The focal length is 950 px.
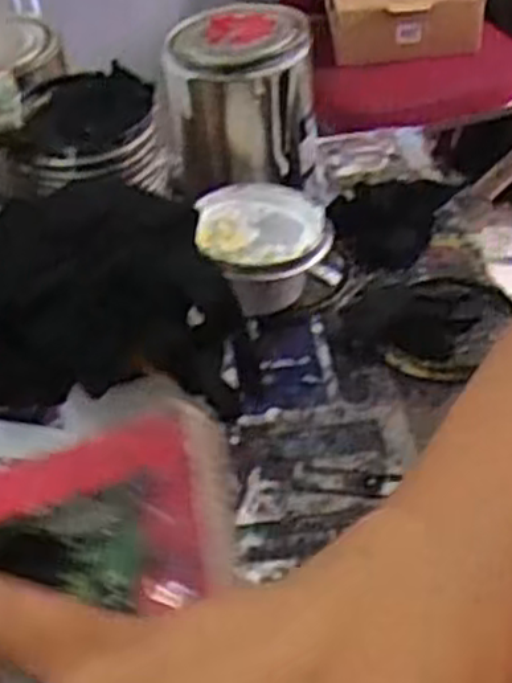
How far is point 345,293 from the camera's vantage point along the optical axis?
27.32 inches

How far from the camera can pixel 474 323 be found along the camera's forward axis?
65.5 cm

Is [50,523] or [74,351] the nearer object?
[50,523]

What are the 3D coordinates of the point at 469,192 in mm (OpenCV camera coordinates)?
(487, -339, 2198)

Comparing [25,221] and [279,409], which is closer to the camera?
[25,221]

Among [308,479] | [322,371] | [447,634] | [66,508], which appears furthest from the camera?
[322,371]

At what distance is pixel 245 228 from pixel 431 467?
437 millimetres

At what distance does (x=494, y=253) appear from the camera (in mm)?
2086

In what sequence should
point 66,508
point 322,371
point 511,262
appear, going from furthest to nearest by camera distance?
point 511,262 > point 322,371 > point 66,508

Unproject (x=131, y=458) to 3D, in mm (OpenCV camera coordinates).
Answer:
(-47, 45, 358)

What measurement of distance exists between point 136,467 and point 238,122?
416 millimetres

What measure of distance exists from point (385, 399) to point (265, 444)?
0.287 ft

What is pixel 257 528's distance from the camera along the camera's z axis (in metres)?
0.549

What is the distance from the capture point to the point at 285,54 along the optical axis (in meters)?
0.689

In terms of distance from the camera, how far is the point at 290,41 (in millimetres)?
698

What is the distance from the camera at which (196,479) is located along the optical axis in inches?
13.30

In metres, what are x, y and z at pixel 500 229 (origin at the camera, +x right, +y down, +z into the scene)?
(0.538, -0.244, 2.109)

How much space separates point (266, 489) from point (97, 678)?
358 mm

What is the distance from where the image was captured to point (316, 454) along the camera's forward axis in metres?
0.583

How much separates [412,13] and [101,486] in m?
1.578

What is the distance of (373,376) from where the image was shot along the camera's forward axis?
63.8 centimetres

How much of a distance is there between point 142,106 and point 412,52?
126.8 cm
